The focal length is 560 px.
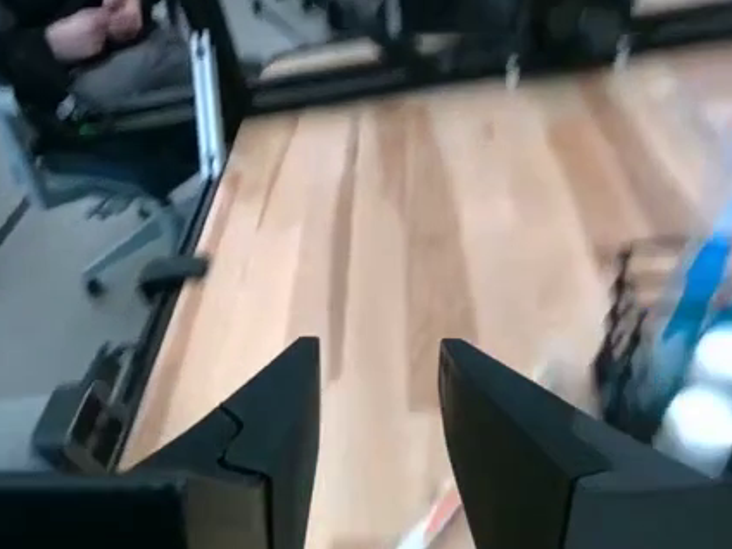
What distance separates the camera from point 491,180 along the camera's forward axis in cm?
49.3

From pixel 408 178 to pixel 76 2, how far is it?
3.789ft

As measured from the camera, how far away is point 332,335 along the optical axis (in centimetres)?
39.6

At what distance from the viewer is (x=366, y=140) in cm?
57.6

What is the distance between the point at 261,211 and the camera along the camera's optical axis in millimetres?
517

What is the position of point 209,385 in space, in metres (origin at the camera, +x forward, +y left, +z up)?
(0.382, 0.108, -0.077)

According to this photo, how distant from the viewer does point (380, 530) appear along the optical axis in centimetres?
29.6

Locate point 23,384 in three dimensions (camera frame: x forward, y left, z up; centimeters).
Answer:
(154.5, 98.6, -31.6)

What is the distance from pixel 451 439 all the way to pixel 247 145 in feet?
1.84

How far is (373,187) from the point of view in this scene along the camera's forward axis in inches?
20.24

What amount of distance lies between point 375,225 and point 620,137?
23.2cm

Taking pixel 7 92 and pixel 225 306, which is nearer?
pixel 225 306

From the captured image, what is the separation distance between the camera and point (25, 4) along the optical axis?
3.897ft

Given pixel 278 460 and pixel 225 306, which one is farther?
pixel 225 306

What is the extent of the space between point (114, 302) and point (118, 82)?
0.89 meters

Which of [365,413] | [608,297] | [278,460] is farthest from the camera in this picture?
[608,297]

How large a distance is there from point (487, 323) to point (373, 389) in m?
0.09

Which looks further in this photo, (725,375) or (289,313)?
(289,313)

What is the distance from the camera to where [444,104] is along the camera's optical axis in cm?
60.0

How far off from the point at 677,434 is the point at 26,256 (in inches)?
89.31

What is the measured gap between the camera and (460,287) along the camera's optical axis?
1.343 feet

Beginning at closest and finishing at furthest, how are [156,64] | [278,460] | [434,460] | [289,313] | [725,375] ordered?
[278,460] < [725,375] < [434,460] < [289,313] < [156,64]

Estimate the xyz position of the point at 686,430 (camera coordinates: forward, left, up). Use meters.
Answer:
(0.204, -0.112, -0.055)
